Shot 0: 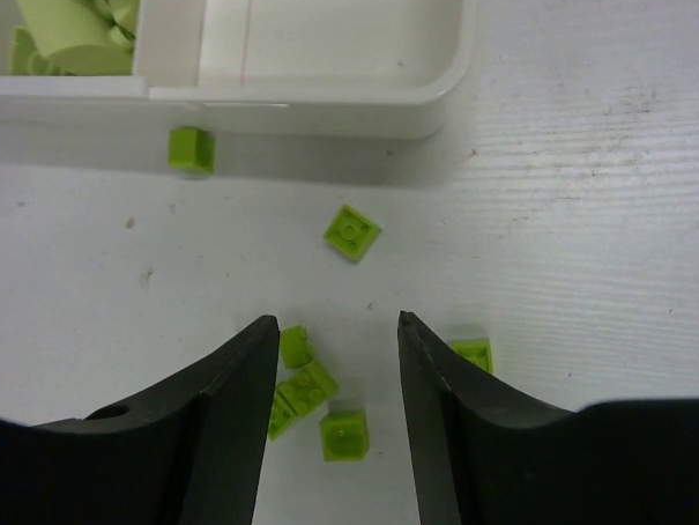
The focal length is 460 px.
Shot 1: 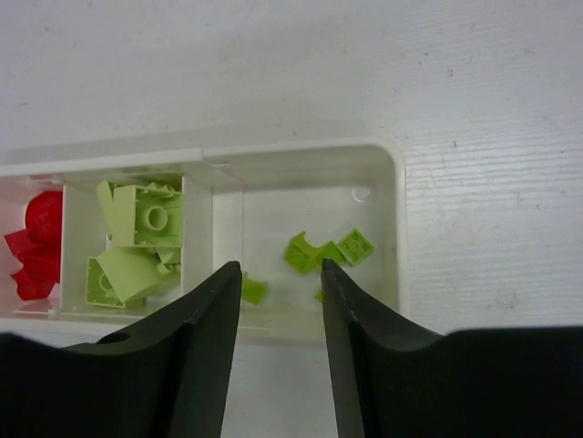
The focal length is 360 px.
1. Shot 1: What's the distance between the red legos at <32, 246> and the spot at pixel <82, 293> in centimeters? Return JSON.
{"estimate_cm": 5.6}
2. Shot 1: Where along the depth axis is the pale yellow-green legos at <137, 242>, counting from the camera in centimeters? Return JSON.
{"estimate_cm": 18.3}
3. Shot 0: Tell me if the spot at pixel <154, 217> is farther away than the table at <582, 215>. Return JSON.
{"estimate": true}
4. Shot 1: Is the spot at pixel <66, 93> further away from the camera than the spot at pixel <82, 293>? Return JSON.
{"estimate": true}
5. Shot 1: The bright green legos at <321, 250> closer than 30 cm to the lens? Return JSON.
{"estimate": true}
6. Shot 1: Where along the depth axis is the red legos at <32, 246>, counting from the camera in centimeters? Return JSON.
{"estimate_cm": 25.2}
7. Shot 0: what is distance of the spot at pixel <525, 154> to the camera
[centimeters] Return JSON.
{"estimate_cm": 17.1}
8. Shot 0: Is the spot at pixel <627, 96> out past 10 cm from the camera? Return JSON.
{"estimate": true}
